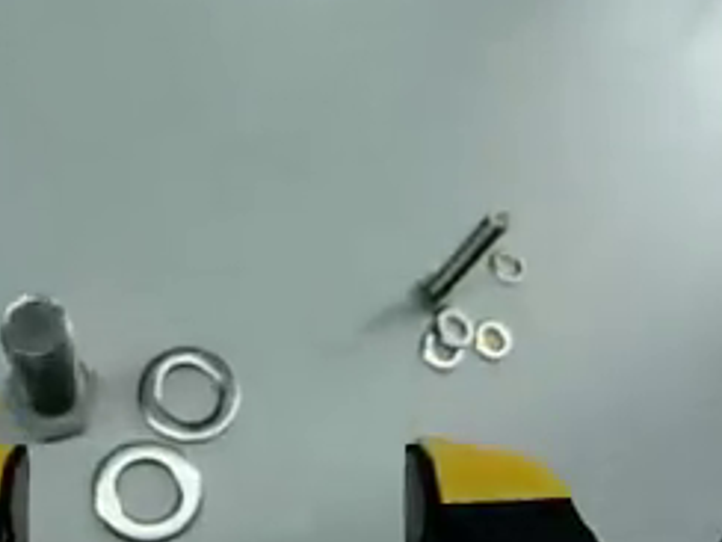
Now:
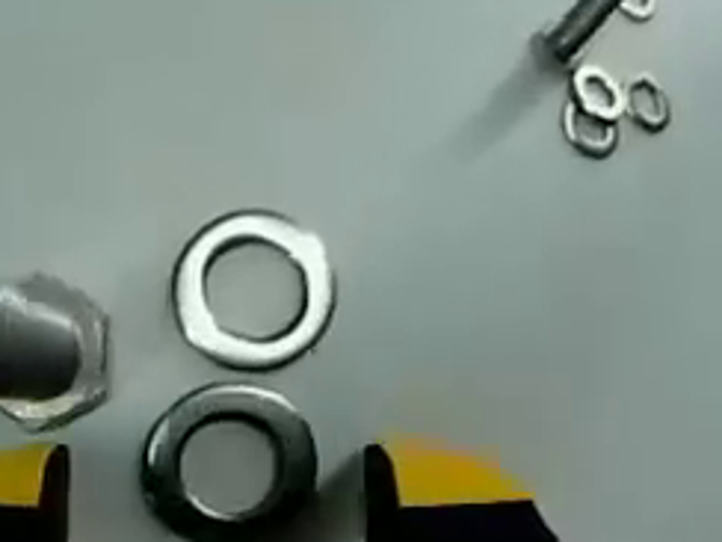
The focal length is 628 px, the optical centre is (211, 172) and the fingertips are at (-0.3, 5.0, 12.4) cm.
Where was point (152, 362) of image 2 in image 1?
[116, 418]
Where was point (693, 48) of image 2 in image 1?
[549, 307]
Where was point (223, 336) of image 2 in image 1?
[164, 415]
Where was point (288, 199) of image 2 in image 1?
[224, 348]
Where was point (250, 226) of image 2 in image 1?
[197, 359]
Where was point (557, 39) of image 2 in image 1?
[430, 287]
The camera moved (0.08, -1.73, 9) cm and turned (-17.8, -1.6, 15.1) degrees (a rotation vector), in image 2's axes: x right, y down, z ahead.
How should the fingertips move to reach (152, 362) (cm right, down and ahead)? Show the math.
Match in image 1: (116, 418)
Lens distortion: too large to triangulate
Depth: about 13.4 cm
Right of the camera: about -1.3 cm
Down from the camera: about 4.2 cm
From the fingertips = (right, down, depth) - fingertips = (-1.3, 4.2, 13.4) - (-0.3, 5.0, 12.4) = (-1.0, -0.8, 1.0) cm
Between the fingers? maybe
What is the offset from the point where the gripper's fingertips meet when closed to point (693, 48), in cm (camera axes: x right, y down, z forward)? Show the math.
Match in image 1: (549, 307)
Lens distortion: too large to triangulate
Depth: about 16.9 cm
Right of the camera: about 16.9 cm
Down from the camera: about -4.3 cm
From the fingertips = (right, down, depth) - fingertips = (16.9, -4.3, 16.9) - (-0.3, 5.0, 12.4) = (17.2, -9.3, 4.5) cm
Between the fingers? no
